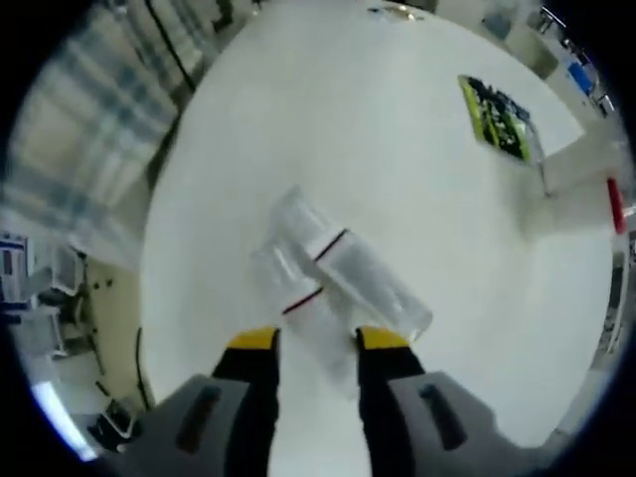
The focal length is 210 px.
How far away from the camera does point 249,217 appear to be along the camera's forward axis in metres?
0.150

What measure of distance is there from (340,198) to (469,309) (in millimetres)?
140

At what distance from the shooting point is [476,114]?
144 millimetres

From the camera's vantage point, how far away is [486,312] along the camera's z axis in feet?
0.419

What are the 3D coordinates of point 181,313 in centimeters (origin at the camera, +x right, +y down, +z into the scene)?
(-12.1, 6.8, 14.6)

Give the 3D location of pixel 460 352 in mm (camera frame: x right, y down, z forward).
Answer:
(121, 98, 126)

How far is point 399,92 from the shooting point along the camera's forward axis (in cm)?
15.6

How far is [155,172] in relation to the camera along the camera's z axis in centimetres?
16.4

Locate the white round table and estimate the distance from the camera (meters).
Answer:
(397, 119), 0.152 meters

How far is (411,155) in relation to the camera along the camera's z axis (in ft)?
0.483

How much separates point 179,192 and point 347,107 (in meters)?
0.170

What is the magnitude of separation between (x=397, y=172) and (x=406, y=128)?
0.047 metres

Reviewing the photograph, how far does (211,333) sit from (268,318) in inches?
2.21

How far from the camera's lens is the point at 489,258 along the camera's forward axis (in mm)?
133

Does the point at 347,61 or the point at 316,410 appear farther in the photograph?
the point at 347,61

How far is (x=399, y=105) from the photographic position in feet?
0.504

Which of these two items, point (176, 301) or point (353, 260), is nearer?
point (353, 260)

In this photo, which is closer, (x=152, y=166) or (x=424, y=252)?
(x=424, y=252)
